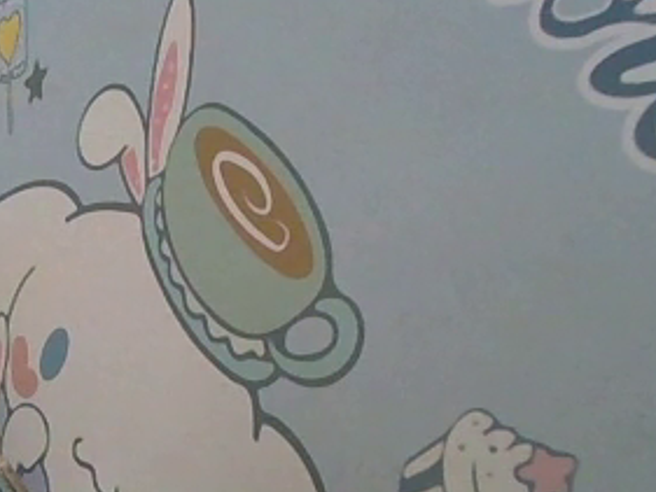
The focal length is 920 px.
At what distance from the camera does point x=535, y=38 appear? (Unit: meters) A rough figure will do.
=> 0.08 m
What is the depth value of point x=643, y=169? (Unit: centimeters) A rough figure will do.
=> 8 cm
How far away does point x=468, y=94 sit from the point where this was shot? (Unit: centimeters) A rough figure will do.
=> 9 cm
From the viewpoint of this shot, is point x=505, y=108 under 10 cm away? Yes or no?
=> yes
